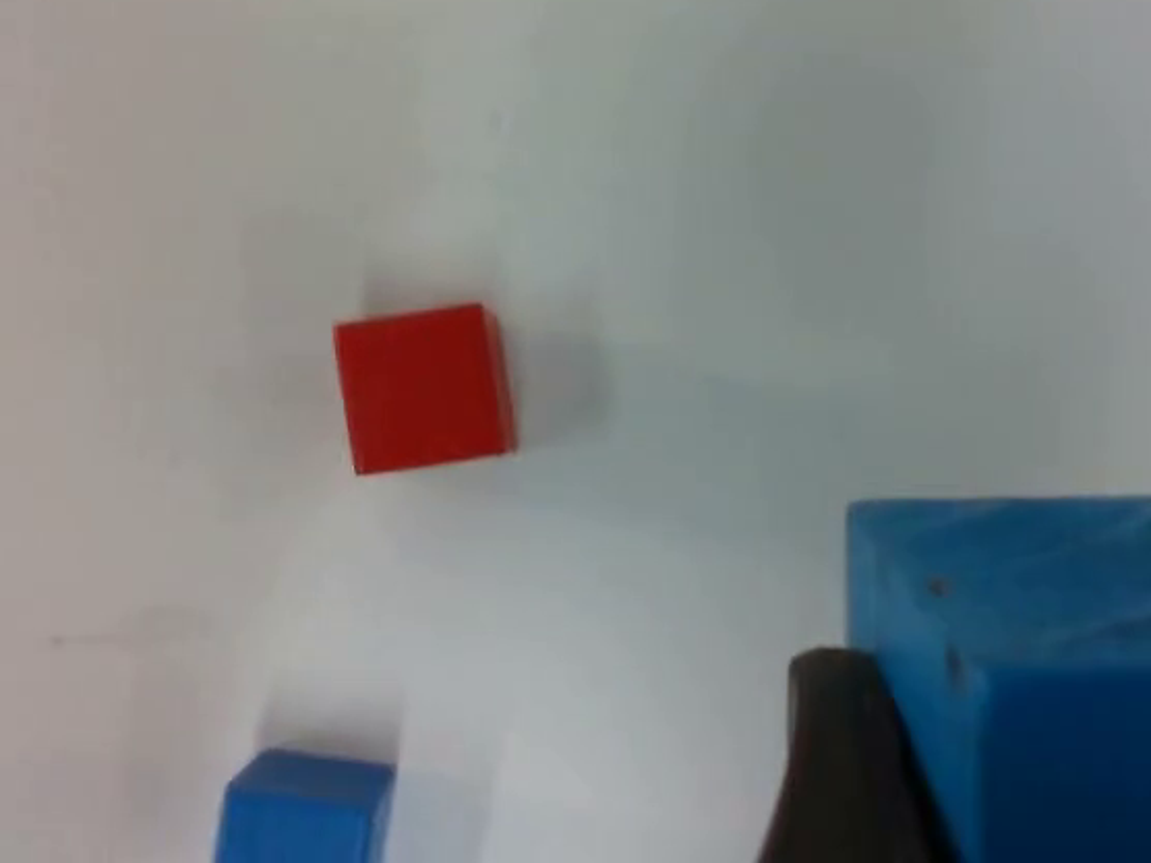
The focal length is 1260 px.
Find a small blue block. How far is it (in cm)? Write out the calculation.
Position in the image: (307, 806)
Opposite edges: (222, 805), (388, 805)
Apparent size = 388 - 222 = 166 px
Real size: about 3.0 cm
Depth = focal length * real size / apparent size = 1260 * 3.0 / 166 = 22.8 cm
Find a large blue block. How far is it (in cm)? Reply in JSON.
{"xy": [1116, 655], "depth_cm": 8.5}
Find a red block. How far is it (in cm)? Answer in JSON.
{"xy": [425, 388], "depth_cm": 23.8}
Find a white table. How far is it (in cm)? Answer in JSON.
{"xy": [829, 118], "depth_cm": 27.2}
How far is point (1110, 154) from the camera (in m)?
0.274
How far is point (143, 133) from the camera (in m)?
0.266
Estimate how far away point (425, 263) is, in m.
0.268
